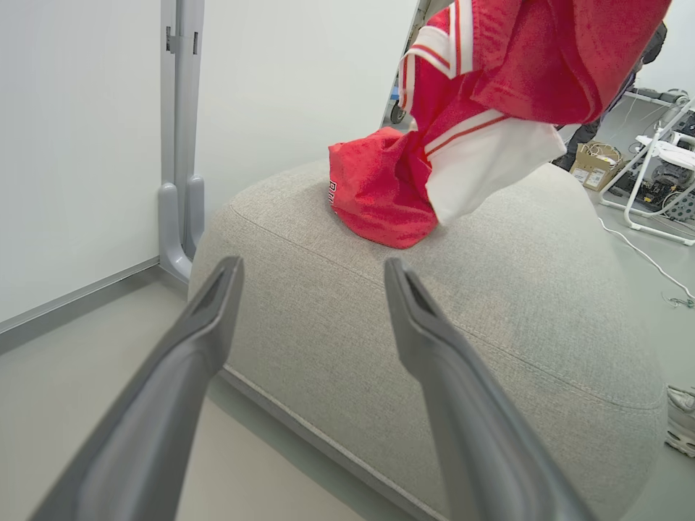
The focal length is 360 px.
point (137, 341) z-depth	60.3 cm.
point (307, 386) distance from viewpoint	41.8 cm.
farther target (point (12, 486), point (365, 118))	Point (365, 118).
distance camera to point (688, 351)	112.6 cm.
camera-to-point (66, 276) distance	52.8 cm.
viewer distance to point (318, 493)	49.5 cm.
Euclidean point (12, 486)–point (137, 341)	26.6 cm.
true distance point (688, 351) to point (66, 276)	160.7 cm.
